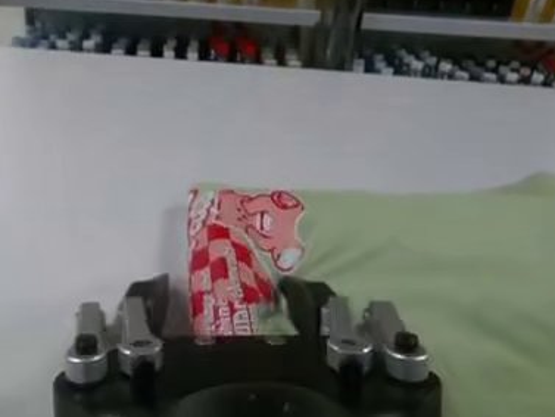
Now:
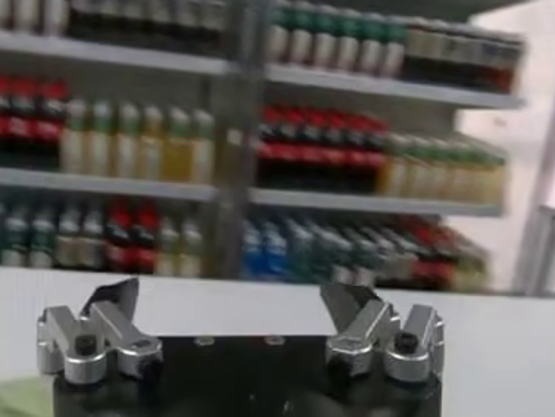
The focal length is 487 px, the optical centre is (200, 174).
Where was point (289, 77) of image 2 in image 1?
out of view
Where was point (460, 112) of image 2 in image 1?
out of view
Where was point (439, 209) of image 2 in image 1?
out of view
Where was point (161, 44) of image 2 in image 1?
out of view
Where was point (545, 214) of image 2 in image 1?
out of view
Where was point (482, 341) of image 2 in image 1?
out of view
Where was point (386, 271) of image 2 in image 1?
hidden
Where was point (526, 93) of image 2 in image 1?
out of view
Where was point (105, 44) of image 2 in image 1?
out of view
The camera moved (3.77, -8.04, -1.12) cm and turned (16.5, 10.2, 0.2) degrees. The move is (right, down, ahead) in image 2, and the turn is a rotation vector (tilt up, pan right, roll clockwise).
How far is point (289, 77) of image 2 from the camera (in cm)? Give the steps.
In image 1: out of view, so can't triangulate
Estimated depth ≈ 139.3 cm
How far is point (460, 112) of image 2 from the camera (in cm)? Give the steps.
In image 1: out of view, so can't triangulate
Estimated depth ≈ 186.8 cm
